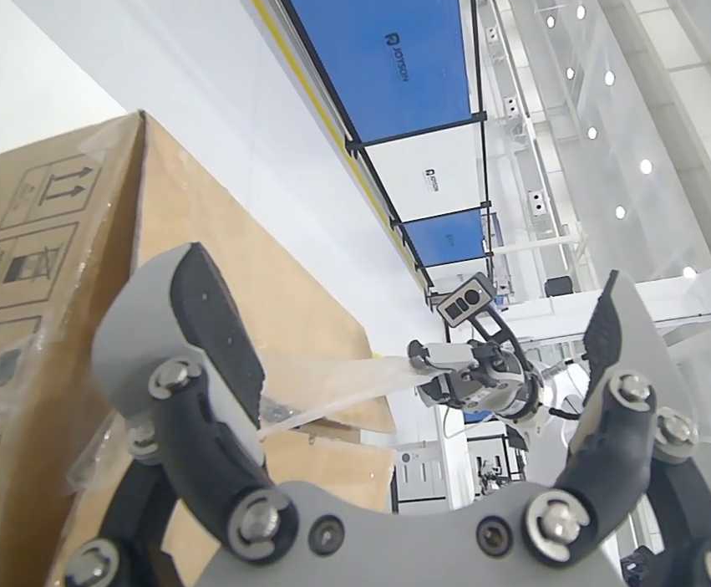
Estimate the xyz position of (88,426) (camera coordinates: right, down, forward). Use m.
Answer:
(-0.086, 0.042, 0.141)

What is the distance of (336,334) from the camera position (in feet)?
1.194

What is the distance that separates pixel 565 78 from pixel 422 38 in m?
5.907

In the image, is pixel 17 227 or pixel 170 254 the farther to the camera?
pixel 17 227

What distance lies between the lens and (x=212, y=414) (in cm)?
8.1

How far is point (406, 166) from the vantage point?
3.571 meters

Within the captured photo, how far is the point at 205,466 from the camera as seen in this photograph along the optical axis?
73 millimetres

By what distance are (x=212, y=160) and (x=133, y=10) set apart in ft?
1.718

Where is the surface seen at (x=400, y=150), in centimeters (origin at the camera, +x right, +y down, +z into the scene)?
(38.9, -124.7, 336.0)

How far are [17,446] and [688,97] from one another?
660.7 cm

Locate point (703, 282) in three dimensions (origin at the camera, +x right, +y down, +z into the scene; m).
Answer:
(4.309, -0.103, 4.354)

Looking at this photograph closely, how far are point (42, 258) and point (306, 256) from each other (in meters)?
2.122

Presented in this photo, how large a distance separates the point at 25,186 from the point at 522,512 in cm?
22.6

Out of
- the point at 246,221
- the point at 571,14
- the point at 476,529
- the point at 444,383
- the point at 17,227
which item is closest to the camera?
the point at 476,529

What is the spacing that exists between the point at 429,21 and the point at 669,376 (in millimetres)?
2759

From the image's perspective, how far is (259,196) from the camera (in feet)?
6.114

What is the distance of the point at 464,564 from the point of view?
5.8 centimetres

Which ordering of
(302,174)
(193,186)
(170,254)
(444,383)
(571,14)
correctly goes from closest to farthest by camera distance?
(170,254)
(193,186)
(444,383)
(302,174)
(571,14)

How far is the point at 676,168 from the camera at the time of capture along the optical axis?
16.338 feet

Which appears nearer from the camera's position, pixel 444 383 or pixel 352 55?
pixel 444 383

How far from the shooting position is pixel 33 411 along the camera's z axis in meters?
0.130

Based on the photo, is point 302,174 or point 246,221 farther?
point 302,174

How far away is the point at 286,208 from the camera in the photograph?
6.911ft
